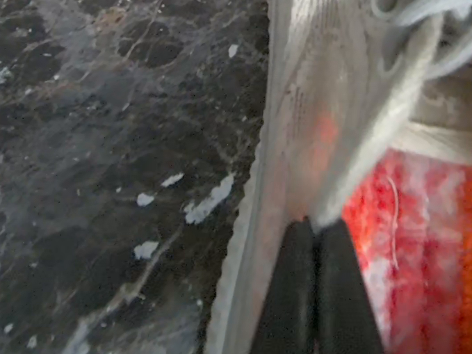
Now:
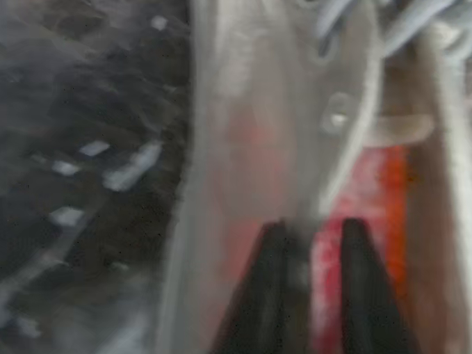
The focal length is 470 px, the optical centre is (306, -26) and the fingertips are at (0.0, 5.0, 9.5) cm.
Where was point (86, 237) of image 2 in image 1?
[163, 271]
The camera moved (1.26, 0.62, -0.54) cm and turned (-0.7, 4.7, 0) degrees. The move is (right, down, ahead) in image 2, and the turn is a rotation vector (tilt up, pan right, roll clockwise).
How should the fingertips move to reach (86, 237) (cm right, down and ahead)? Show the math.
Match in image 1: (163, 271)
Lens distortion: small
Without the rotation = (163, 271) rotated by (0.7, -4.7, 0) degrees = (121, 271)
Shift in x = 121 - 86 = 35 px
Pixels from centre = 121 - 306 = -185 px
Depth = (focal length * move right - pixels from centre * move ahead) / shift = (470 * 1.26 - (-185) * (-0.54)) / 35 = (592.2 - 99.9) / 35 = 492.3 / 35 = 14.1 cm
Right of the camera: about -6.6 cm
Down from the camera: about 7.4 cm
Offset = (right, down, depth) - fingertips = (-6.6, 7.4, 14.1) - (0.0, 5.0, 9.5) = (-6.6, 2.4, 4.6) cm
Would the fingertips close on that exact spot? no
